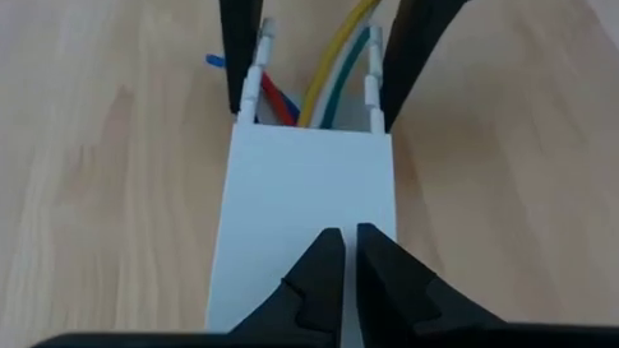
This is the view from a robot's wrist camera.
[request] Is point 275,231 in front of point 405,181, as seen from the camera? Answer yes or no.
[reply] Yes
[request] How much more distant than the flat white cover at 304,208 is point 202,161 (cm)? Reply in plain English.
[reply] Seen from the camera, point 202,161 lies further off than the flat white cover at 304,208 by about 7.3cm.
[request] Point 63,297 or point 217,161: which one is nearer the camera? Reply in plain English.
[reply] Checking point 63,297 against point 217,161, the one with less depth is point 63,297.
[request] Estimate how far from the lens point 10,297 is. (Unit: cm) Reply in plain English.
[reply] The camera is separated from point 10,297 by 15.8cm.
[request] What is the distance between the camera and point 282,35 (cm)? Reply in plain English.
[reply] Point 282,35 is at a depth of 22.8cm.
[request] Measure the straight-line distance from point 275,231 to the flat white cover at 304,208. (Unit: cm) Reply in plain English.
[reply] The straight-line distance between point 275,231 and the flat white cover at 304,208 is 1.1cm.
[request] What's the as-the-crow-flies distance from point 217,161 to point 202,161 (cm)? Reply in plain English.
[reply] The real-world distance between point 217,161 and point 202,161 is approximately 0.7cm.
